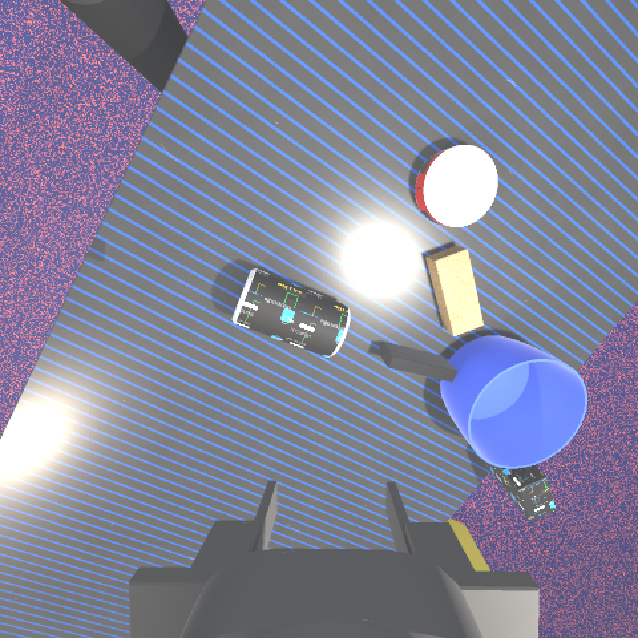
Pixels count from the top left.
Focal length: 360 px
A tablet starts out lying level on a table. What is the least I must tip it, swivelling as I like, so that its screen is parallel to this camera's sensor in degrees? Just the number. 19
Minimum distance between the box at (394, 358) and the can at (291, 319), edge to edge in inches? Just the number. 2.7
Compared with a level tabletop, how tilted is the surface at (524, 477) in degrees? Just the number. 89
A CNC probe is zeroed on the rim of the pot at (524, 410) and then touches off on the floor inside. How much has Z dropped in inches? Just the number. 3.6
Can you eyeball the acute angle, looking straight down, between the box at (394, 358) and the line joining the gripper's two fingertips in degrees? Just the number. 17
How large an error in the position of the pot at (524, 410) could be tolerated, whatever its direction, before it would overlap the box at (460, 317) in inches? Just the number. 1.0
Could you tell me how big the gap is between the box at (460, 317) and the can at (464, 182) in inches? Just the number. 1.0
